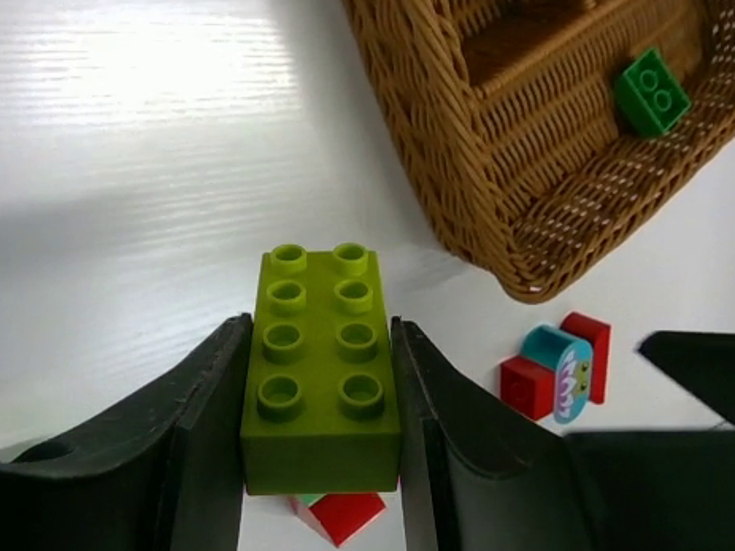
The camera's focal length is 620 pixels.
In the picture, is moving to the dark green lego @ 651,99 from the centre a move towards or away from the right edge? towards
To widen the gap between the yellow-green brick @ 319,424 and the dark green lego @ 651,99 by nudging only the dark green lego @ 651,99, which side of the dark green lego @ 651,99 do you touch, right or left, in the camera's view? left
